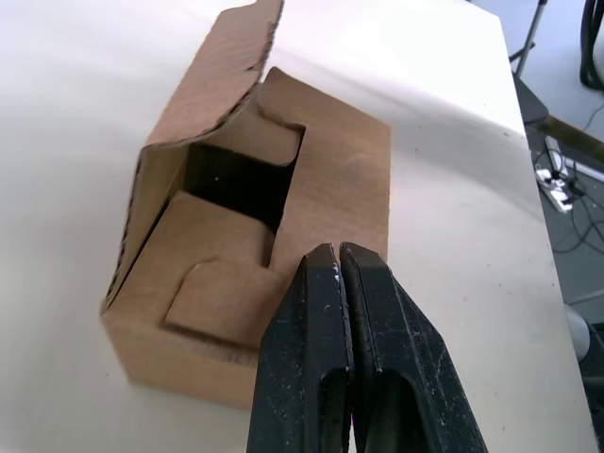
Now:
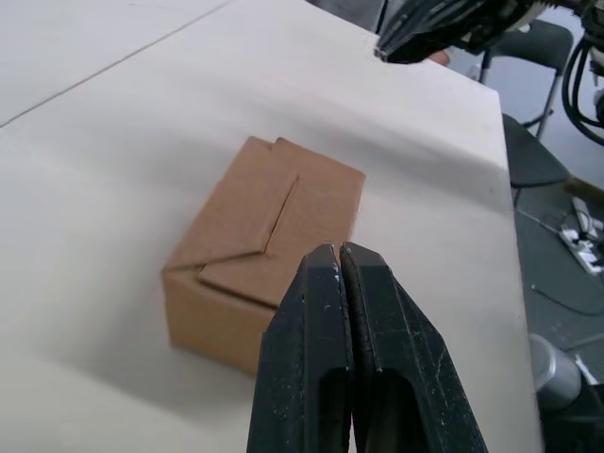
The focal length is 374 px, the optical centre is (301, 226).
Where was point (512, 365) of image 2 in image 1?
[550, 343]
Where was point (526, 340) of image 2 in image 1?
[560, 309]
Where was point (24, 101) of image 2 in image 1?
out of view
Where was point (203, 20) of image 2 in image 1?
out of view
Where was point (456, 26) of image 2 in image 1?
out of view
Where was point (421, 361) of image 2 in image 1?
on the gripper
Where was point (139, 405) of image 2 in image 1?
out of view
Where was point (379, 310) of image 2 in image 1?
on the gripper
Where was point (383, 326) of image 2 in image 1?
on the gripper
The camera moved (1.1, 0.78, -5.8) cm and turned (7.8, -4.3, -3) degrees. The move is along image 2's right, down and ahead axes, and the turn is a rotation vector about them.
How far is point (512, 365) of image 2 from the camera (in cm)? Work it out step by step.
Match in image 1: (550, 343)
Lens distortion: small
Corrected for the turn = (550, 343) rotated by (-7.8, 4.3, 3) degrees = (601, 426)
Parallax in x = 601 - 512 = 89 px
Pixels from centre = 601 - 301 = 300 px
Depth = (focal length * move right - pixels from centre * move ahead) / parallax = (374 * 1.1 - 300 * (-5.8)) / 89 = (411.4 - (-1740)) / 89 = 2151.4 / 89 = 24.2 cm
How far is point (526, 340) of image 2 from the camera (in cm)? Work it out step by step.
Match in image 1: (560, 309)
Lens distortion: small
Corrected for the turn = (560, 309) rotated by (-7.8, 4.3, 3) degrees = (610, 387)
Parallax in x = 610 - 526 = 84 px
Pixels from centre = 610 - 301 = 309 px
Depth = (focal length * move right - pixels from centre * move ahead) / parallax = (374 * 1.1 - 309 * (-5.8)) / 84 = (411.4 - (-1792.2)) / 84 = 2203.6 / 84 = 26.2 cm
